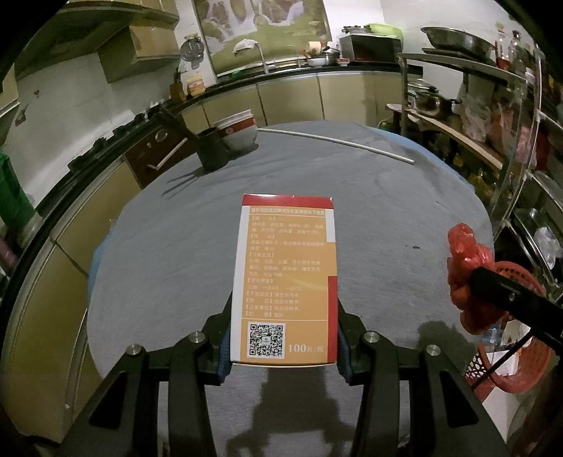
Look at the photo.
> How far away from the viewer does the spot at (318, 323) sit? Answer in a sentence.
The z-distance from the camera to the spot at (318, 323) is 86mm.
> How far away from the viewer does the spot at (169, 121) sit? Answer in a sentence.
The z-distance from the camera to the spot at (169, 121) is 426mm.
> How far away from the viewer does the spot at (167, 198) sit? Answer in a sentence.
The z-distance from the camera to the spot at (167, 198) is 495mm.
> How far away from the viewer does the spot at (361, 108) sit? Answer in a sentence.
The z-distance from the camera to the spot at (361, 108) is 1307mm.
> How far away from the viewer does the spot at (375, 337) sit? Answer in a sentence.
The z-distance from the camera to the spot at (375, 337) is 75mm.
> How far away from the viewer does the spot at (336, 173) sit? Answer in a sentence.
The z-distance from the camera to the spot at (336, 173) is 406mm.
